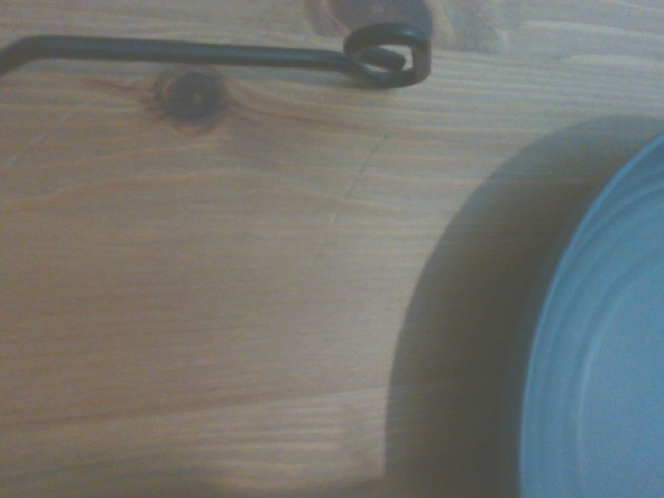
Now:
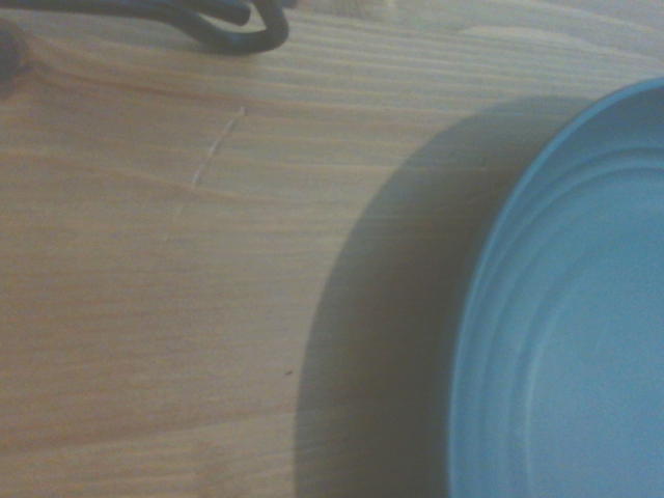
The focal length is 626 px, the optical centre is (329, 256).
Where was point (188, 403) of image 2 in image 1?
[337, 372]
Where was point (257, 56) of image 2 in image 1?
[395, 88]
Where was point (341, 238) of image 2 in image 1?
[456, 242]
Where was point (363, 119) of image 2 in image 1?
[477, 140]
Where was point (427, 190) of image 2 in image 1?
[527, 201]
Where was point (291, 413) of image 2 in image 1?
[412, 384]
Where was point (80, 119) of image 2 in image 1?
[262, 145]
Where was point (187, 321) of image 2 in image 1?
[337, 308]
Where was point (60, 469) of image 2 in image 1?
[247, 419]
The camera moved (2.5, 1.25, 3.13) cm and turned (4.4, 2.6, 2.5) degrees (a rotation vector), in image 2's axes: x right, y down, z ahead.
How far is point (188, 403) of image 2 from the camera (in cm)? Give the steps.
Same point in image 1: (337, 372)
Lens distortion: small
Corrected for the turn = (337, 372) rotated by (-4.4, -2.6, -2.5) degrees = (315, 423)
Shift in x = 315 - 188 = 127 px
Pixels from centre = 315 - 329 = -14 px
Depth = (focal length * move right - pixels from centre * move ahead) / shift = (626 * 2.5 - (-14) * 3.13) / 127 = (1565 - (-43.82)) / 127 = 1608.82 / 127 = 12.7 cm
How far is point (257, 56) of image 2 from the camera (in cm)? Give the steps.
Same point in image 1: (395, 88)
Lens distortion: small
Corrected for the turn = (395, 88) rotated by (-4.4, -2.6, -2.5) degrees = (359, 137)
Shift in x = 359 - 257 = 102 px
Pixels from centre = 359 - 329 = 30 px
Depth = (focal length * move right - pixels from centre * move ahead) / shift = (626 * 2.5 - 30 * 3.13) / 102 = (1565 - 93.9) / 102 = 1471.1 / 102 = 14.4 cm
